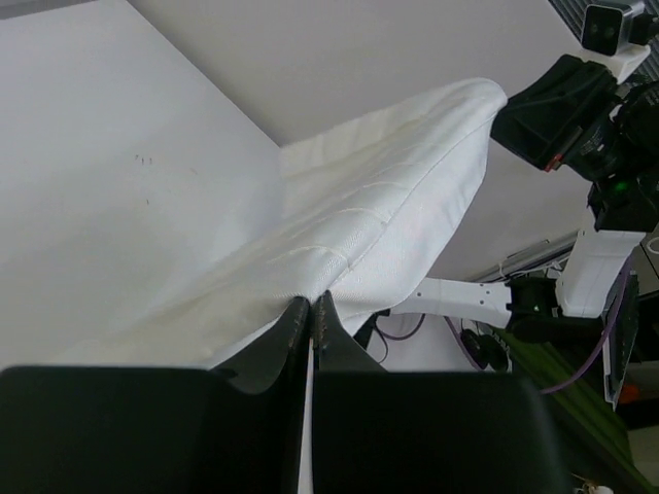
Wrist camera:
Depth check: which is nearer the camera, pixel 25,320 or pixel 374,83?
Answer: Pixel 25,320.
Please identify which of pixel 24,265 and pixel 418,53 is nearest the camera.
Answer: Pixel 24,265.
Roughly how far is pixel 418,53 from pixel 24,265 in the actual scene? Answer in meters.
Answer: 0.693 m.
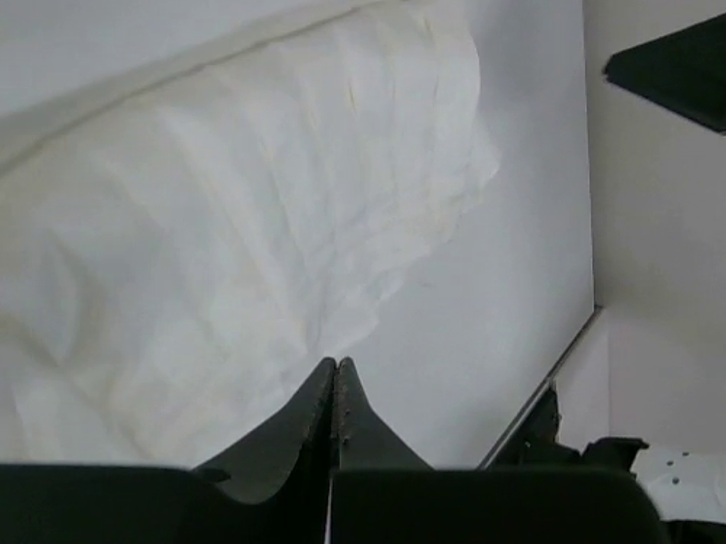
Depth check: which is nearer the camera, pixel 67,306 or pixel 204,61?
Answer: Pixel 67,306.
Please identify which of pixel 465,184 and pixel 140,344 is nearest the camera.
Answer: Pixel 140,344.
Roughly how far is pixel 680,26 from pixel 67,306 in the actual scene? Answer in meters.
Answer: 0.665 m.
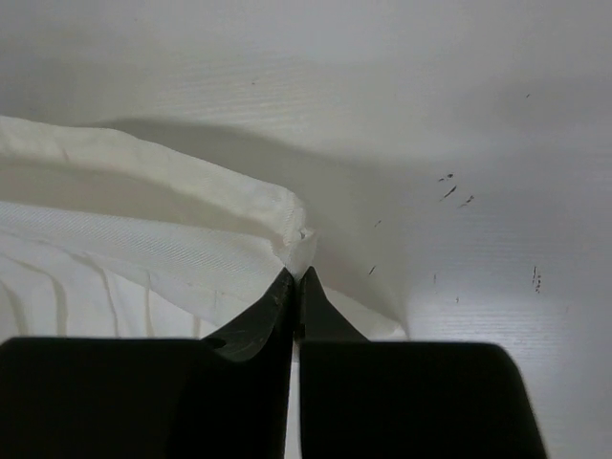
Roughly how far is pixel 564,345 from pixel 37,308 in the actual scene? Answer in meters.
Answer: 0.440 m.
